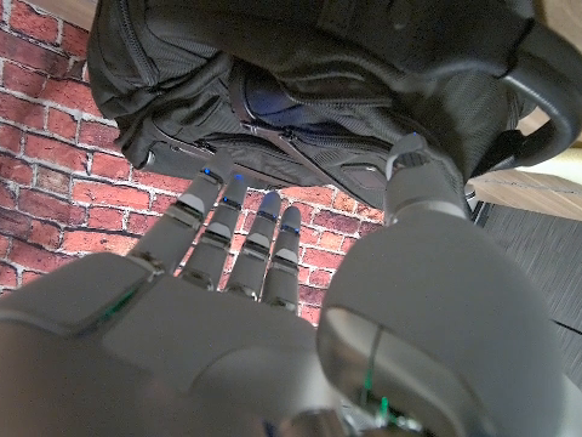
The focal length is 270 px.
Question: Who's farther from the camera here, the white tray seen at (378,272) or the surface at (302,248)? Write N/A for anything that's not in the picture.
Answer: N/A

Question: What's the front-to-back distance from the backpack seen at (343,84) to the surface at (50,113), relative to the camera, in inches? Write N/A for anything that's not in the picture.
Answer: 21.0

